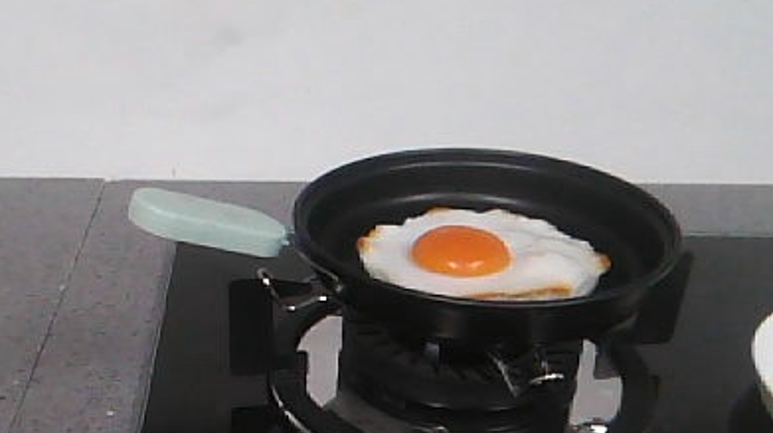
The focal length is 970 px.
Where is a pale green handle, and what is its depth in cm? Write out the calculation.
Location: (204, 220)
Endpoints: (128, 206), (287, 240)
Span in pixels = √((287 - 128)² + (240 - 206)²) = 163 px
Real span ≈ 6.4 cm
Distance = focal length × real span / span in pixels = 970 × 6.4 / 163 = 38.1 cm
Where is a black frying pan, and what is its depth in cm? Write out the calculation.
Location: (485, 321)
Endpoints: (149, 231), (677, 257)
Span in pixels = √((677 - 149)² + (257 - 231)²) = 529 px
Real span ≈ 21.0 cm
Distance = focal length × real span / span in pixels = 970 × 21.0 / 529 = 38.5 cm
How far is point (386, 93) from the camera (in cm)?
67.4
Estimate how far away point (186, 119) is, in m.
0.685
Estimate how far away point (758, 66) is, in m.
0.663
